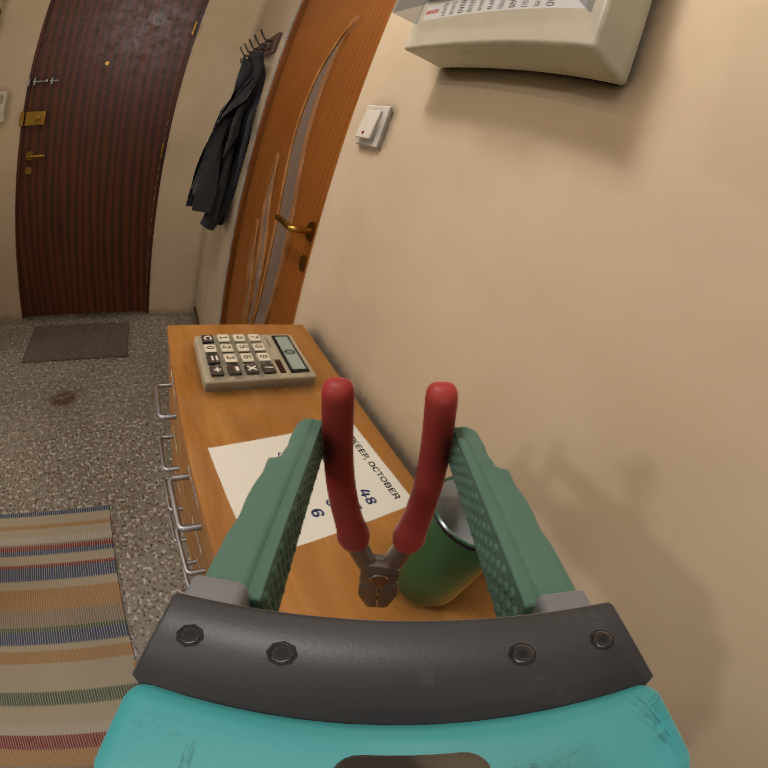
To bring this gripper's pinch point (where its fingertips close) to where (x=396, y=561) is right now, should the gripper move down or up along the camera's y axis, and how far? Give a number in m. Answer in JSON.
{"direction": "down", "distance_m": 0.075}

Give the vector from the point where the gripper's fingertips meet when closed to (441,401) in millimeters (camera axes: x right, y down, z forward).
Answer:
(20, -18, -22)

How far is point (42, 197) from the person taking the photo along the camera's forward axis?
1.356 meters

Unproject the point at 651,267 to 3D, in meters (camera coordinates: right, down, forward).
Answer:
(0.242, -0.105, 0.277)

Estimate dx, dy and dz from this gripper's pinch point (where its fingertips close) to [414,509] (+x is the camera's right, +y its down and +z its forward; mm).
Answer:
(13, 35, 8)

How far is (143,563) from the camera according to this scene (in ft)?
3.274

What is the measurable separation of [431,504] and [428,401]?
0.183ft

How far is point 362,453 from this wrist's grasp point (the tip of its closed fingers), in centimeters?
39.2

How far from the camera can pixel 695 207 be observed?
0.231 metres

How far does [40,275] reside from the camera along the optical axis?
5.232 feet

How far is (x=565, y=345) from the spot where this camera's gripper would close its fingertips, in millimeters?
276

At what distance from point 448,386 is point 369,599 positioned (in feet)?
0.533

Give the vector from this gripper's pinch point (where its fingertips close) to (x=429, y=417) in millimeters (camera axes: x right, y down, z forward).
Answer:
(17, -12, -17)

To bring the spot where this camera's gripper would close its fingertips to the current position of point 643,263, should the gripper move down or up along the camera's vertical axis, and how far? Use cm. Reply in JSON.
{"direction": "up", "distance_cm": 13.5}

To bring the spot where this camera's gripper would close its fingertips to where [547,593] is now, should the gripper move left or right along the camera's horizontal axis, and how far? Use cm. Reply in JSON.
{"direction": "right", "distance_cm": 3.5}

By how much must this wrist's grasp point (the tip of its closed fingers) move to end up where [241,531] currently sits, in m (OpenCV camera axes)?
(-0.037, 0.012, -0.079)

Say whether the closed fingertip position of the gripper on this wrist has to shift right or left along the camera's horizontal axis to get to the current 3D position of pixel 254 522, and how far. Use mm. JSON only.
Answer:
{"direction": "left", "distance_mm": 35}

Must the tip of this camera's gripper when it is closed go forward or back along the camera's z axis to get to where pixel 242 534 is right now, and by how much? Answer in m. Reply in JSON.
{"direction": "back", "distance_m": 0.081}

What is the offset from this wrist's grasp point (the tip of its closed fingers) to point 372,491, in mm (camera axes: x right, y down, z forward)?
(-17, 118, 329)
